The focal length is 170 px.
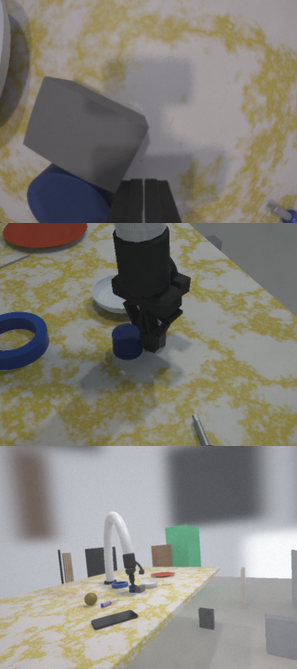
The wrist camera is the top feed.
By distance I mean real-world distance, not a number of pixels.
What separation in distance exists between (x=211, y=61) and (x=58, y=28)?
9.9cm

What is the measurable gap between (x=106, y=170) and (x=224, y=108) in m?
0.080

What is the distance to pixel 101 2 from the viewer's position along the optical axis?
0.089m

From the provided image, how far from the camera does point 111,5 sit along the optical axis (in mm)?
90

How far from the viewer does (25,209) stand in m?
0.101

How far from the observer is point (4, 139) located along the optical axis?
9.3cm

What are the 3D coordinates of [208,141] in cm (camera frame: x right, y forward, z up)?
(3.8, 10.4, -1.9)

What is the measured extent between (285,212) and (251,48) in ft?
0.507

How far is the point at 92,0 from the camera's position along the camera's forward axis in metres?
0.088

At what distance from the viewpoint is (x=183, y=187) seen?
107 mm

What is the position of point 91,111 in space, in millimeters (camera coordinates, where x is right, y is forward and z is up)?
(-22, 64, 0)

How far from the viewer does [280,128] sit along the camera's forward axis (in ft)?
0.358

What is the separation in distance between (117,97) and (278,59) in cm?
12.4

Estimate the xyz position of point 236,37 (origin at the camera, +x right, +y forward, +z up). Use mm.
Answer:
(60, 98, 49)

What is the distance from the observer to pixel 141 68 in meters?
0.096

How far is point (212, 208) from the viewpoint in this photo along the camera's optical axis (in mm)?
112
